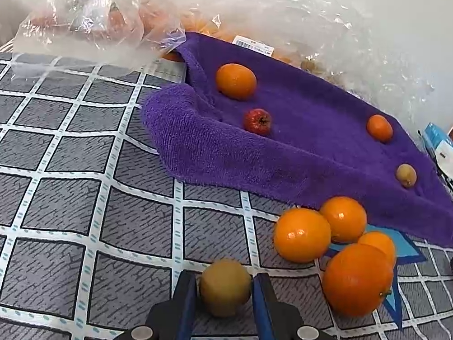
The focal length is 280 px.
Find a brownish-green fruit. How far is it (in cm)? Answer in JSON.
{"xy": [226, 287], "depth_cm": 11.0}
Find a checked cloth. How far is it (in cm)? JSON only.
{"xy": [2, 213], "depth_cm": 10.6}
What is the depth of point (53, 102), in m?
0.167
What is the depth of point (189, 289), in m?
0.103
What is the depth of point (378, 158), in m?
0.299
